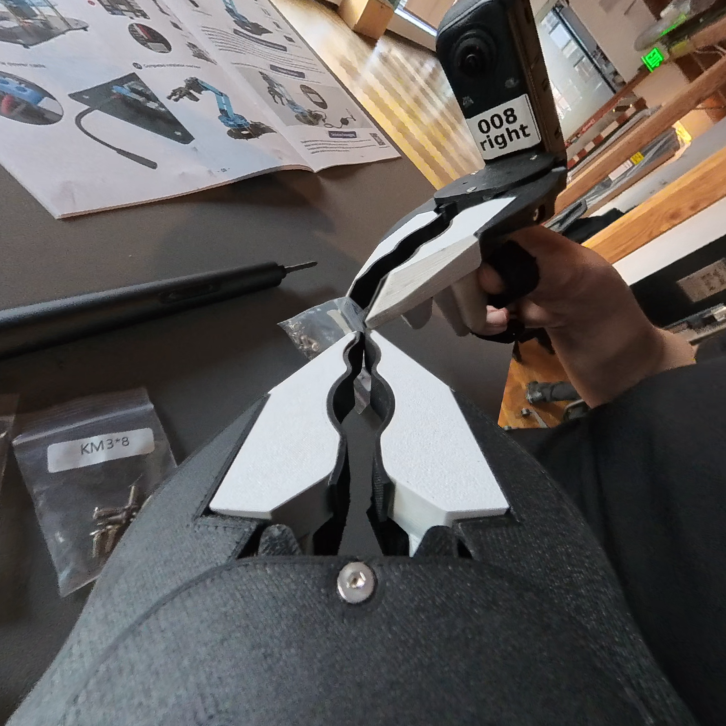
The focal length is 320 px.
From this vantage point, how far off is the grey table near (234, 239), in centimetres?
The camera is separated from the grey table near (234, 239) by 20.4 centimetres.
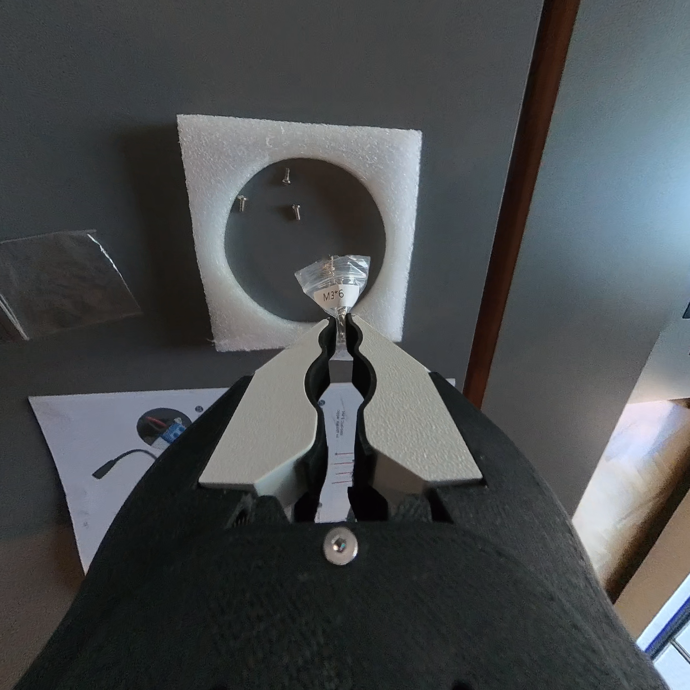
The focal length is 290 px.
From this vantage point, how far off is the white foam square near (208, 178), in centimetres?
The camera is separated from the white foam square near (208, 178) by 14.0 centimetres.
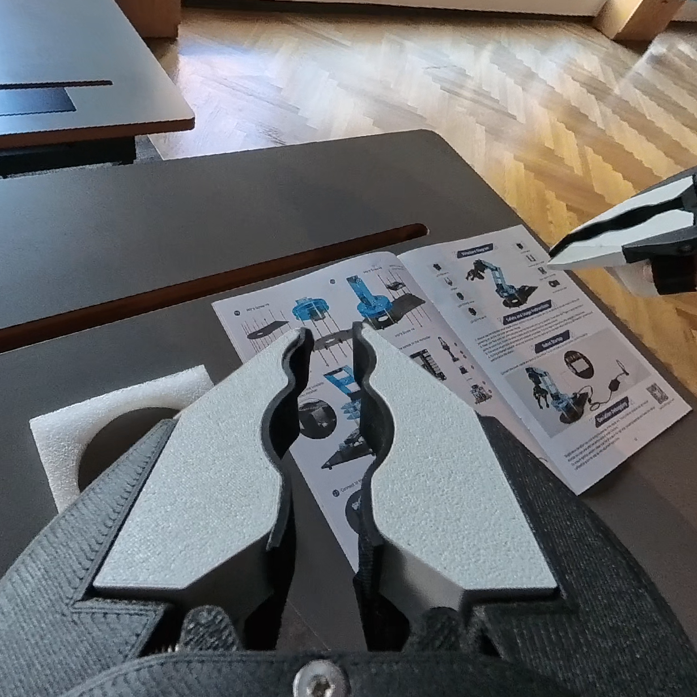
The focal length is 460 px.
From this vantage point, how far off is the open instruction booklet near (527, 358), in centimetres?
The camera is separated from the open instruction booklet near (527, 358) by 46.3 centimetres.
